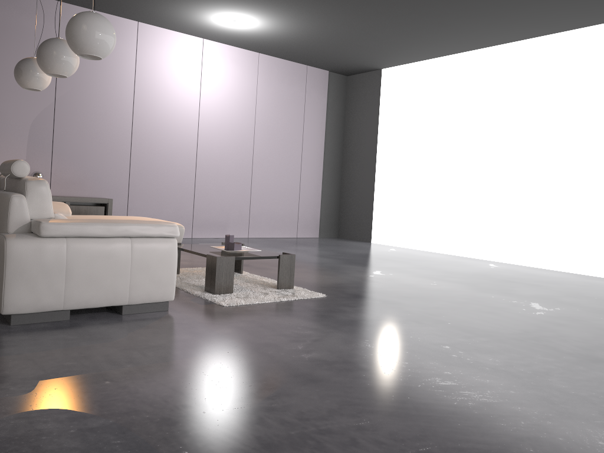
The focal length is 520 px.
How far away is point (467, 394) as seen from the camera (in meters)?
2.08

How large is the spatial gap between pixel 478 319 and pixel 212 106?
5642mm

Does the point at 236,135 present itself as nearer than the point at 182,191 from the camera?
No

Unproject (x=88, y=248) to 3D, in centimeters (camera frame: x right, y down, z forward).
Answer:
(-116, 26, 284)

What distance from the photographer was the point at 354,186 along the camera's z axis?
370 inches

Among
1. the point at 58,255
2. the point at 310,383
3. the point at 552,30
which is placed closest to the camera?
the point at 310,383

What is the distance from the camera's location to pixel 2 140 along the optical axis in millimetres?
6252

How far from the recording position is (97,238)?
2895mm

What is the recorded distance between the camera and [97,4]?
21.7ft

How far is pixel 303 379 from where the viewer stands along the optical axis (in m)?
2.13

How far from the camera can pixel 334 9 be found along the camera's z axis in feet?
20.6

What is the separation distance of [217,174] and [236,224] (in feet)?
2.82

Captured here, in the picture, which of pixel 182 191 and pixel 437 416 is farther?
pixel 182 191

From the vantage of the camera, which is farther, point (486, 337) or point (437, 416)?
point (486, 337)

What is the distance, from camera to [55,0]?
654cm

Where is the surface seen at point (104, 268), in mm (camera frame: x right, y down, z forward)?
(-1090, 376, 2887)

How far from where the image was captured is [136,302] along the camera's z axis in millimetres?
3026

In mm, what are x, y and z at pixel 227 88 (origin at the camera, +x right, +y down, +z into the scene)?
(-1158, -1746, 8109)

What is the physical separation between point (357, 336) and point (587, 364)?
3.75 ft

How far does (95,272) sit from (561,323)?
116 inches

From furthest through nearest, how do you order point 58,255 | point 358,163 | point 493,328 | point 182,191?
1. point 358,163
2. point 182,191
3. point 493,328
4. point 58,255

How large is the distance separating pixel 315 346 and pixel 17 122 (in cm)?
540

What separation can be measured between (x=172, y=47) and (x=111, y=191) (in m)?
2.25
